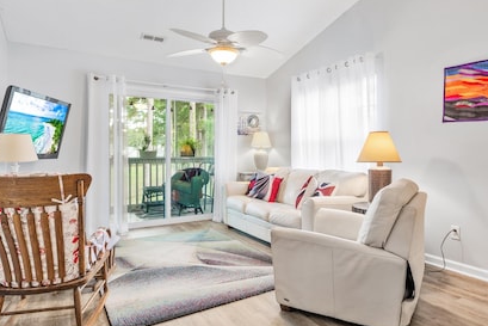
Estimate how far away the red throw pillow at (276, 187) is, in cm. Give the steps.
Endpoints: (278, 176), (270, 202)
Real size ~ 36.1 cm
Apparent size = sqrt((278 - 270)**2 + (202 - 176)**2) = 27 px
Focal length ~ 350 px
Distance from the camera = focal length * real size / apparent size = 350 * 36.1 / 27 = 468.0 cm
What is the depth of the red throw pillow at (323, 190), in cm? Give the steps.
Endpoints: (315, 189), (335, 189)
Real size ~ 21.9 cm
Apparent size = 335 - 315 = 20 px
Distance from the camera = focal length * real size / apparent size = 350 * 21.9 / 20 = 383.2 cm
